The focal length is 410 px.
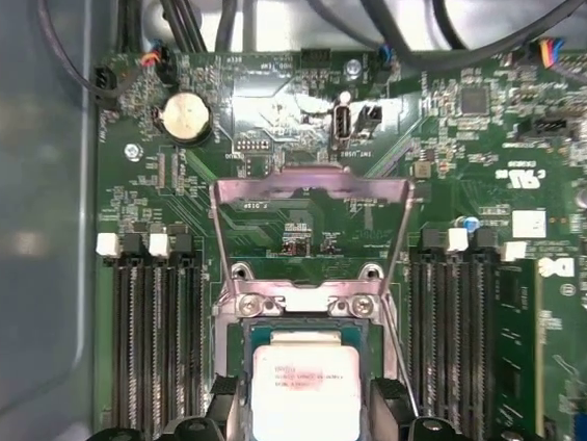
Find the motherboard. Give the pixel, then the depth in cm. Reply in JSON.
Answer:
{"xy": [470, 166], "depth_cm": 17.8}

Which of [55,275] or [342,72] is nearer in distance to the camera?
[55,275]

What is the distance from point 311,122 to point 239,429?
4.86 inches

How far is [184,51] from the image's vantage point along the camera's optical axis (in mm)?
193

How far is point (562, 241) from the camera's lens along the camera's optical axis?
0.578 feet

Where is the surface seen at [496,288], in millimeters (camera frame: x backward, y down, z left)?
(-167, 28, -82)

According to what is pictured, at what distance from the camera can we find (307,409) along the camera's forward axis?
163 mm

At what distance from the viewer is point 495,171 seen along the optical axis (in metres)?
0.18

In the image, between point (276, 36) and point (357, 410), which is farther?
point (276, 36)

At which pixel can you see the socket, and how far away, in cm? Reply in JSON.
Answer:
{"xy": [234, 333], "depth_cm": 17.1}

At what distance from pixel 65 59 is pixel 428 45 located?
15.4 centimetres

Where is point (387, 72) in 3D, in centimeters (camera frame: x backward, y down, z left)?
(-18.0, -6.4, -4.0)

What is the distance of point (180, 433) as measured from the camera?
105 millimetres

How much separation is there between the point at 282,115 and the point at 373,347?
0.11 m

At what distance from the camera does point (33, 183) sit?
139 mm

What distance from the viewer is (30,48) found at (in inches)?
5.46

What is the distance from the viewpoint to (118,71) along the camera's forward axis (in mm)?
180

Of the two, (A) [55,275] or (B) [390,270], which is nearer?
(A) [55,275]

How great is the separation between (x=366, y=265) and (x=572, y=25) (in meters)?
0.15
